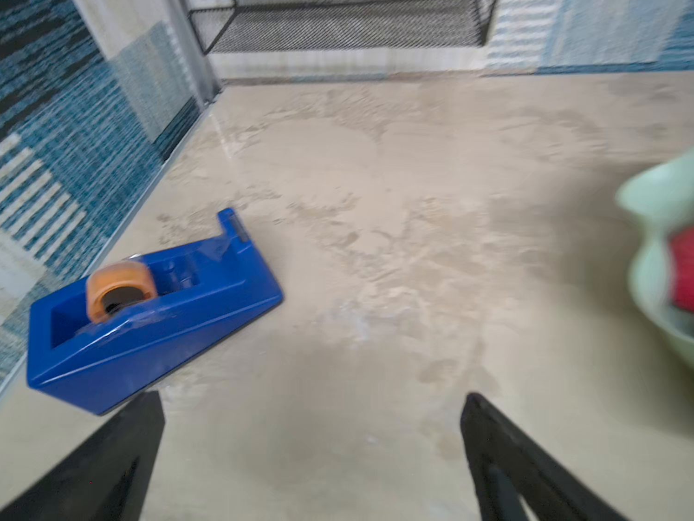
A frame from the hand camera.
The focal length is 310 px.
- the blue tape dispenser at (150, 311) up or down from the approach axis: Down
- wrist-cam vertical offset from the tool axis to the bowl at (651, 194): Up: 2 cm
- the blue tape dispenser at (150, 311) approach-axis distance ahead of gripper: 9 cm
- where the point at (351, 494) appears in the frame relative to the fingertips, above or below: Below
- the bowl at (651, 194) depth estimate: 20 cm
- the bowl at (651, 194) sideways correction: Right: 22 cm
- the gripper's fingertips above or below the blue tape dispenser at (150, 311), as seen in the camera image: Below
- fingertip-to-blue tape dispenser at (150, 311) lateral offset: Left: 9 cm
